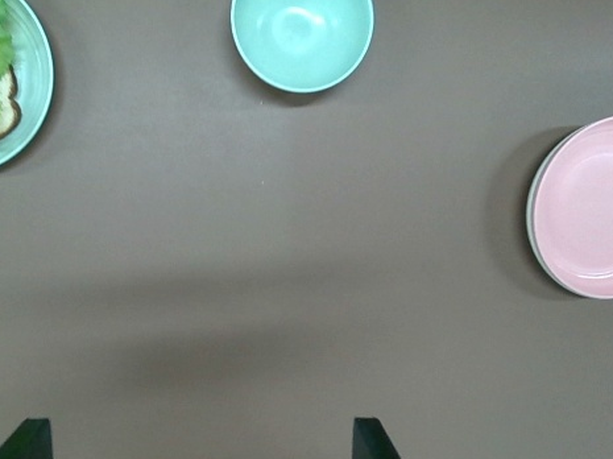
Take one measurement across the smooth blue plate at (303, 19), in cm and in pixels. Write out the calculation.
True span ≈ 13.4 cm
Edges: (231, 17), (373, 17)
Apparent span = 373 - 231 = 142 px
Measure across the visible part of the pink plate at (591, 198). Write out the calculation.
True span ≈ 18.8 cm
Edges: (590, 124), (590, 296)
Apparent span = 296 - 124 = 172 px
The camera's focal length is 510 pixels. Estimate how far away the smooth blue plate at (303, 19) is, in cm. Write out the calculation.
Depth = focal length · true span / apparent span = 510 · 13.4 / 142 = 48.1 cm
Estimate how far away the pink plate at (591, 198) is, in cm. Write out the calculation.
Depth = focal length · true span / apparent span = 510 · 18.8 / 172 = 55.7 cm
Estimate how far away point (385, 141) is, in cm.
54.5
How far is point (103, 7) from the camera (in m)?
0.510
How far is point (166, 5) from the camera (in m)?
0.514
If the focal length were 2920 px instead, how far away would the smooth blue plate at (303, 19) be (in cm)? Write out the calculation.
Depth = focal length · true span / apparent span = 2920 · 13.4 / 142 = 275.5 cm
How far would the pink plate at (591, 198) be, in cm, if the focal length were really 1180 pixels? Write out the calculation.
Depth = focal length · true span / apparent span = 1180 · 18.8 / 172 = 129.0 cm
